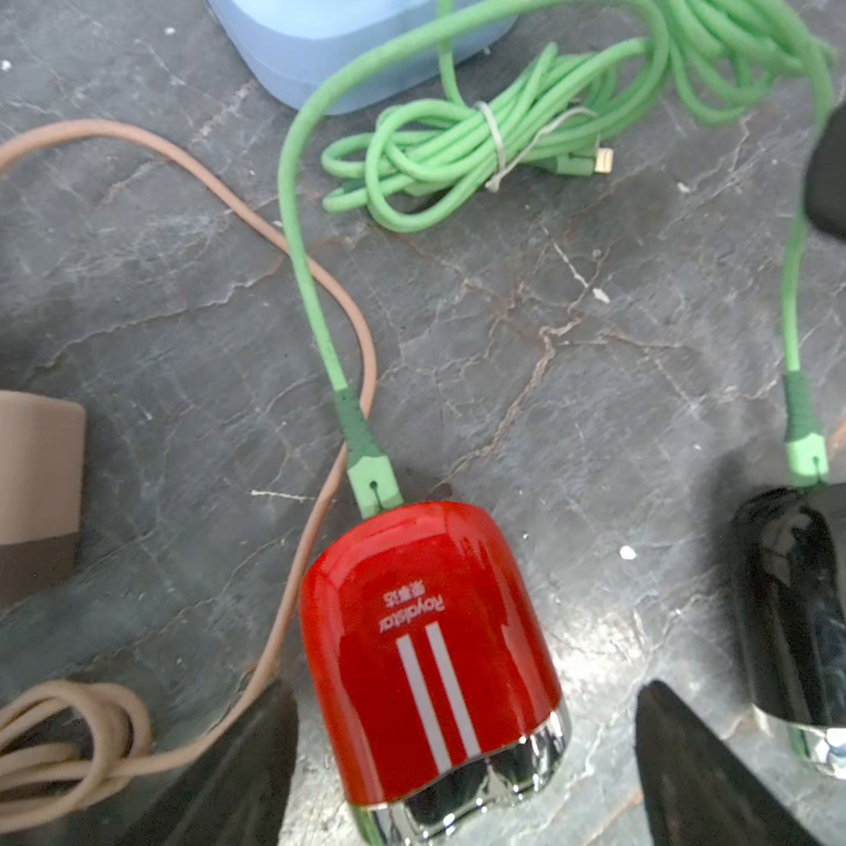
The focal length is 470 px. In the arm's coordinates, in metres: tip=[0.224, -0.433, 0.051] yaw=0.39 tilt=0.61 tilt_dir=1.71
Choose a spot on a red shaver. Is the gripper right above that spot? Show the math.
Red shaver: at (426, 645)
Where the gripper would land: (460, 673)
Gap right in the image: about -0.008 m
Gap up in the image: about 0.006 m
Image right, in the arm's axes = (cos(yaw), sin(yaw)) = (cos(0.39), sin(0.39)) = (0.925, 0.380)
Image up, in the arm's axes = (-sin(yaw), cos(yaw)) = (-0.380, 0.925)
Move = gap right * image right + gap up * image up = -0.008 * (0.925, 0.380) + 0.006 * (-0.380, 0.925) = (-0.010, 0.003) m
New position = tip + move = (0.224, -0.433) + (-0.010, 0.003) = (0.214, -0.430) m
Length of the move = sqrt((-0.010)^2 + 0.003^2) = 0.010 m
Lined up (within 0.02 m)? 0.010 < 0.02, so yes
